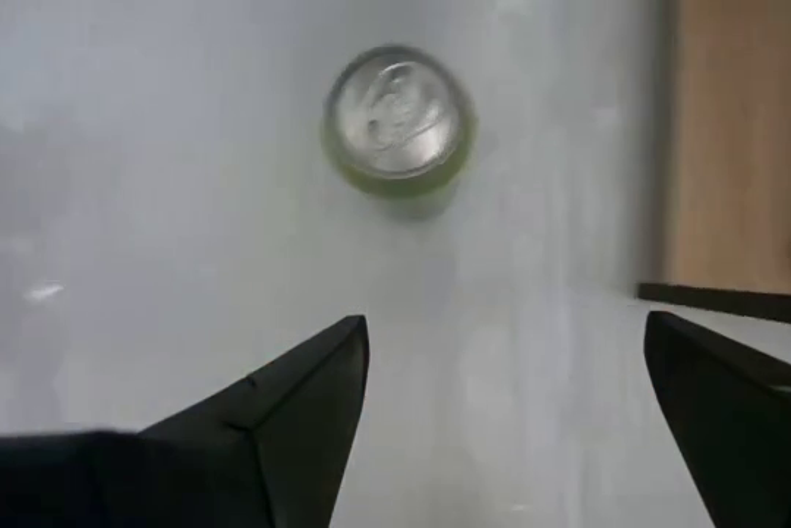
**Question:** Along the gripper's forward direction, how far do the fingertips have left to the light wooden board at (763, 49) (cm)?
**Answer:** ~21.4 cm.

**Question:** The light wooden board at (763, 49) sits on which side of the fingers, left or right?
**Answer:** Right.

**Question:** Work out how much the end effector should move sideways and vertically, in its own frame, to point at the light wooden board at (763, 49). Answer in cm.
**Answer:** Right by 17.2 cm / up by 7.7 cm.

